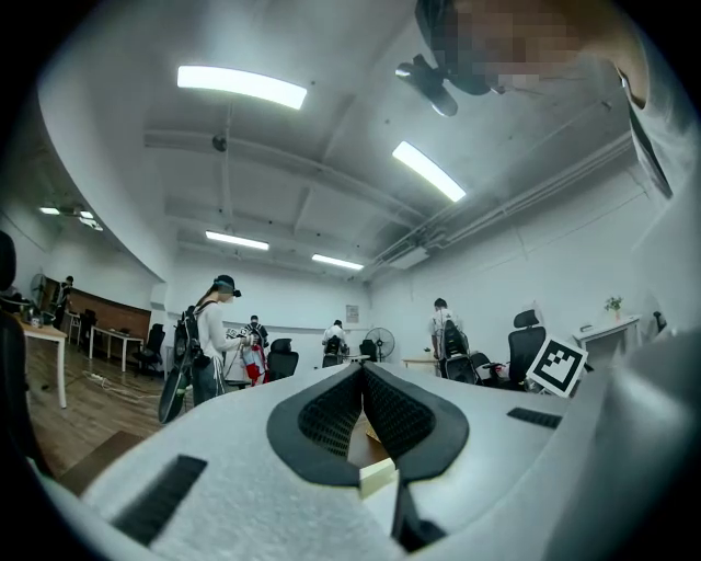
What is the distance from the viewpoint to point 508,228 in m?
2.255

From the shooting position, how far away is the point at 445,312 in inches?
77.62

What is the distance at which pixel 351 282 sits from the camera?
5.160 meters

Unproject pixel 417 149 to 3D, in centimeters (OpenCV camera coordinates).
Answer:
(61.2, -133.5, 136.5)

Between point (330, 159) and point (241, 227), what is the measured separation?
86.07 inches

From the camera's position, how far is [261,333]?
290.5 cm

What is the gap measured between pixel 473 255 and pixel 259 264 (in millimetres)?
4914

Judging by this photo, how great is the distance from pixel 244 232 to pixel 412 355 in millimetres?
4512

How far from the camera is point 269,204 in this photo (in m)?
2.708

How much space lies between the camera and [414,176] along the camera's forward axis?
8.041 ft

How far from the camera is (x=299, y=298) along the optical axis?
4233 mm

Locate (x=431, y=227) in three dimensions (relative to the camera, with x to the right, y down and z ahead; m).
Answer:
(1.455, -1.065, 3.038)

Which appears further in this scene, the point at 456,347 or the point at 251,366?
the point at 456,347

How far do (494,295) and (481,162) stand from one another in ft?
7.501

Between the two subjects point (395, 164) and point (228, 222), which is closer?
point (395, 164)

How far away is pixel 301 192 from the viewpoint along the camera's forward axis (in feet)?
8.477

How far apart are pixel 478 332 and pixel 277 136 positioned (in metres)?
4.448

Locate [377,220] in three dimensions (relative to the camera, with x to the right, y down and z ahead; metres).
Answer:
(0.417, -1.258, 3.320)

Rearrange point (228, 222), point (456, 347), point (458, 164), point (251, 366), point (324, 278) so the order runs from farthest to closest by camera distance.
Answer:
point (324, 278) > point (228, 222) > point (458, 164) > point (456, 347) > point (251, 366)

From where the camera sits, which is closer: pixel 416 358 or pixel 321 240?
pixel 416 358

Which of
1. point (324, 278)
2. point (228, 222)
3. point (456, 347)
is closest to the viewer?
point (456, 347)

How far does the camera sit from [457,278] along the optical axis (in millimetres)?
3050

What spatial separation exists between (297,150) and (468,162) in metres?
2.702
